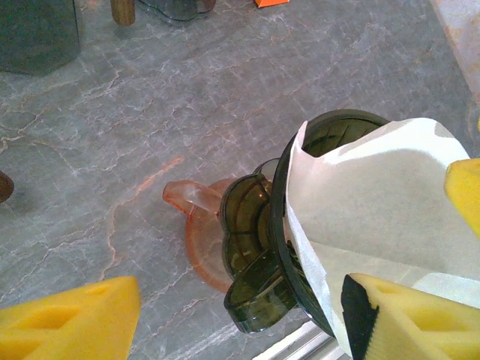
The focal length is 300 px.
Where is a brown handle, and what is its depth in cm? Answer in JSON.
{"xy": [125, 19], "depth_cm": 25.8}
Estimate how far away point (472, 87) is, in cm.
51.6
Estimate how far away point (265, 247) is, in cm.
18.4
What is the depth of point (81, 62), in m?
0.258
